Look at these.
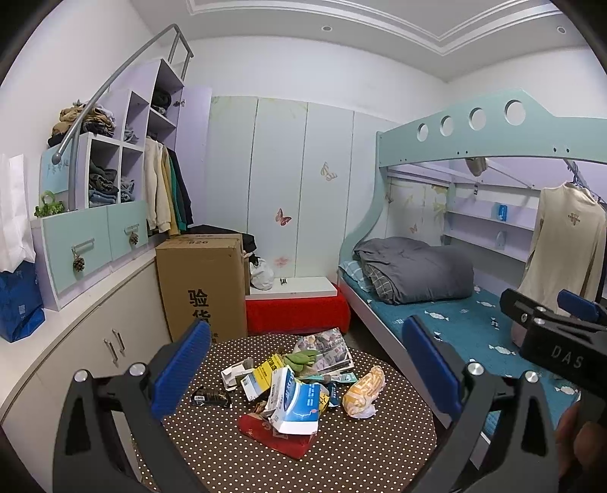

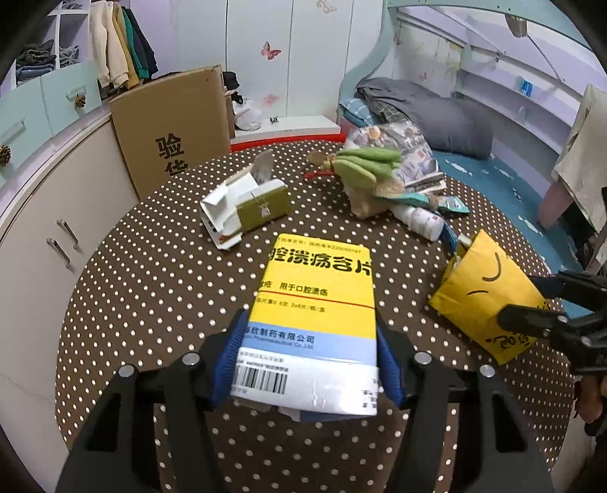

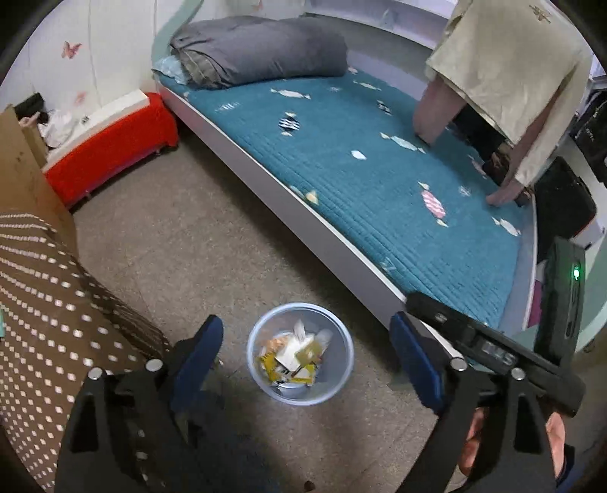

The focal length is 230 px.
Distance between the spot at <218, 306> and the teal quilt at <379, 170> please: 0.7m.
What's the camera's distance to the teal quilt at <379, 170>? 0.6m.
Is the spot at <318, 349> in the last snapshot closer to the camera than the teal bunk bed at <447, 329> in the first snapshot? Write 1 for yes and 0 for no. 1
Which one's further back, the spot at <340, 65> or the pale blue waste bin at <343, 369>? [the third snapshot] The spot at <340, 65>.
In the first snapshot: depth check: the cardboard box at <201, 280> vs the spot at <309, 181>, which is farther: The spot at <309, 181>.
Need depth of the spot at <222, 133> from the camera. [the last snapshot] 0.6m.
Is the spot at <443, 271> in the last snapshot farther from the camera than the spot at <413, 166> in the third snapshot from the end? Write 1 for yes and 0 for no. 0
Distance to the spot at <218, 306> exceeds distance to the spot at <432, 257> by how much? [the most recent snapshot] 0.3m.
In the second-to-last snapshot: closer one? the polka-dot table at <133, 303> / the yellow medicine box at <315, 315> The yellow medicine box.
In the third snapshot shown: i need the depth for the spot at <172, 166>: 1.1m.
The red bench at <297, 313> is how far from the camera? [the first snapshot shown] 1.6m.
